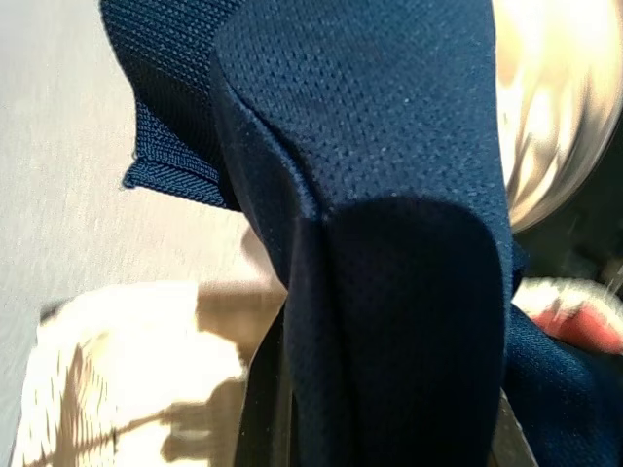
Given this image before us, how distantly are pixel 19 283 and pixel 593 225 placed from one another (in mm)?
716

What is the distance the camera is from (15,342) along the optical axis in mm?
533

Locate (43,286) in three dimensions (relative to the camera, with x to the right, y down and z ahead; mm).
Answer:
(-403, 76, 577)

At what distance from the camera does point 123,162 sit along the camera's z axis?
719 mm

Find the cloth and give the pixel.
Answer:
[390, 196]

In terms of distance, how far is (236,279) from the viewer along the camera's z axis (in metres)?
0.64

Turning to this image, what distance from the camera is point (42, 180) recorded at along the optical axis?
66.8cm

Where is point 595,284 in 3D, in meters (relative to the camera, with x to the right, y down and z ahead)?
(0.240, 0.040, 0.313)

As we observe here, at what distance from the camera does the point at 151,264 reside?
0.62 metres

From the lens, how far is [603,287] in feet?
1.02

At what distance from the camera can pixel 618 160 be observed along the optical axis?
0.785 feet

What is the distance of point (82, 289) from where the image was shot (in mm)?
585
